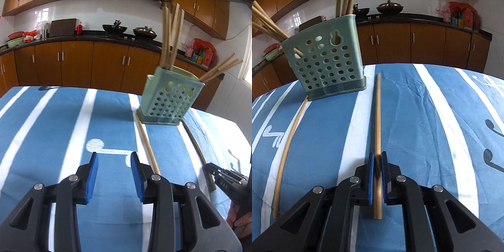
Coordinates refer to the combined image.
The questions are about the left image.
the table near (28, 135) depth value	184 mm
depth of the green perforated utensil holder near (170, 101)	258 mm
more distant: pixel (83, 42) or pixel (84, 105)	pixel (83, 42)
lens-to-pixel (79, 57) distance	1097 mm
nearest pick (pixel (199, 56), pixel (98, 177))	pixel (98, 177)
